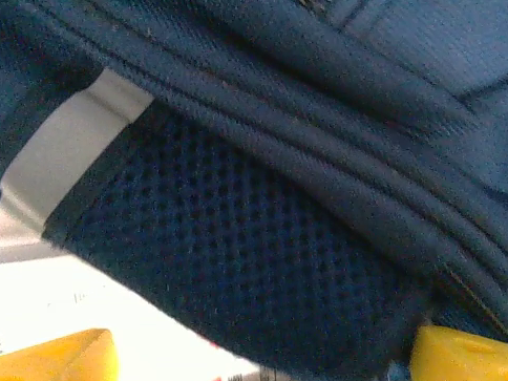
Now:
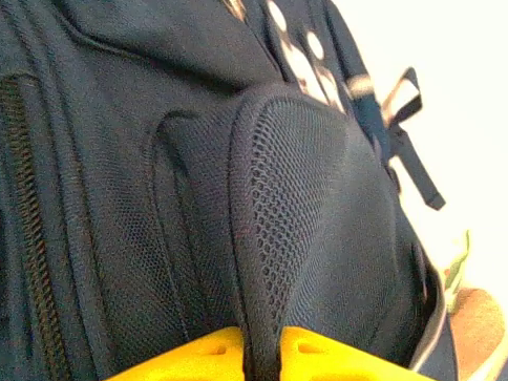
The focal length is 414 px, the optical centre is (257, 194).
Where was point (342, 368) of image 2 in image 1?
moved
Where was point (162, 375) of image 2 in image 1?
on the gripper
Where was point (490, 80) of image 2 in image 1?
out of view
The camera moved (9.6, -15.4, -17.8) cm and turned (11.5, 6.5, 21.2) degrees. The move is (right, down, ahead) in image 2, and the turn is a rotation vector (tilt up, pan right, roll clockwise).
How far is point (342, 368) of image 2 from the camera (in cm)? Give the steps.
Match in image 1: it moved, so can't triangulate
Estimated depth ≈ 7.1 cm
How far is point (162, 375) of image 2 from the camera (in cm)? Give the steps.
Match in image 1: it moves with the camera, so can't triangulate
Estimated depth ≈ 7.0 cm
